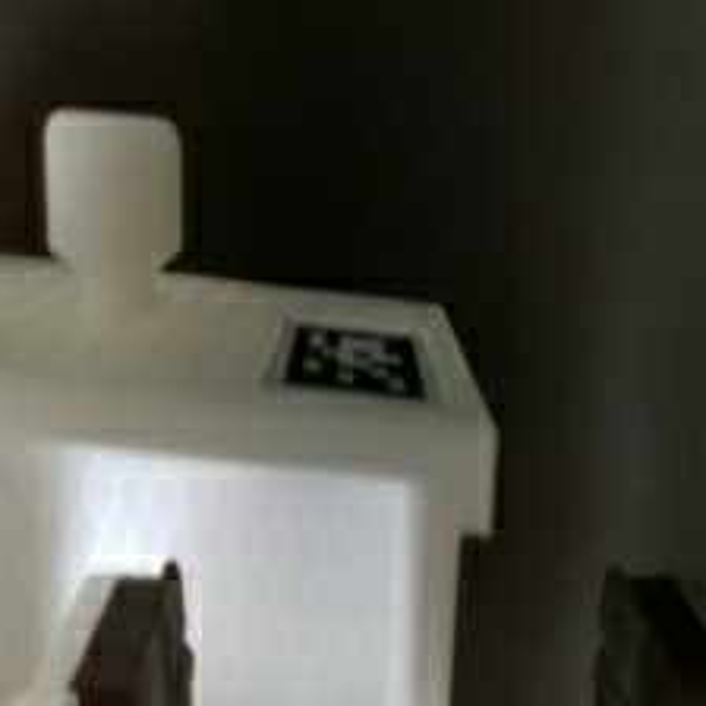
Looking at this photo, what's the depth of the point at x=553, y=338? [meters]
approximately 0.105 m
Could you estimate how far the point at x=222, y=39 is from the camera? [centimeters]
approximately 9.8 cm
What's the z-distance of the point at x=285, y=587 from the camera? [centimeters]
approximately 11.2 cm
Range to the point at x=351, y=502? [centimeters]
approximately 10.9 cm
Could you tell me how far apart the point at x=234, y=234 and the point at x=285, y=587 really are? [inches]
approximately 1.8 in
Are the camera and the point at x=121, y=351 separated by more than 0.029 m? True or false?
true
